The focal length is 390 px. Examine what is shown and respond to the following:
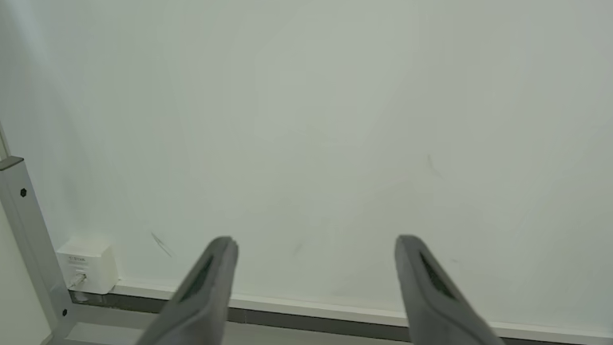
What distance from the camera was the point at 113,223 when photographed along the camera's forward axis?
71.9cm

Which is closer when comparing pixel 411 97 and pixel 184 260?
pixel 411 97

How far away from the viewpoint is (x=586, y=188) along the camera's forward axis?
586 millimetres

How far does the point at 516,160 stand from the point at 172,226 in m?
0.583

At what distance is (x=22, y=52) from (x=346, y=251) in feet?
2.034

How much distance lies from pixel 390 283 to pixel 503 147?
0.298 meters

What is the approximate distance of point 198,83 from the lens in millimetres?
603

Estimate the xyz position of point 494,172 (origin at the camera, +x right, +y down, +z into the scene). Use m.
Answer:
(0.286, -0.001, 0.596)

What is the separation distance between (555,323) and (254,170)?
0.617 metres

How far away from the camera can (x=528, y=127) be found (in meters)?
0.565

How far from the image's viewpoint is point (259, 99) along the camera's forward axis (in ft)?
1.968

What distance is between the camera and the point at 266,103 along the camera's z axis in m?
0.600

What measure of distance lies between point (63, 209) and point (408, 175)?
633mm

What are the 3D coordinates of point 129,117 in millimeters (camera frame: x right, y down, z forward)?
(-287, -88, 638)

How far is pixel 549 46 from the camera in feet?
1.724

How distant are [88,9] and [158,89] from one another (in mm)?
145

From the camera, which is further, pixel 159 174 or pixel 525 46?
pixel 159 174

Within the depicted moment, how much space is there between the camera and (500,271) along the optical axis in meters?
0.659

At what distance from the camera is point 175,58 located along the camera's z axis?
59.4 cm

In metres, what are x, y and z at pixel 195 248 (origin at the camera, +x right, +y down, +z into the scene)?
(-0.209, 0.142, 0.716)
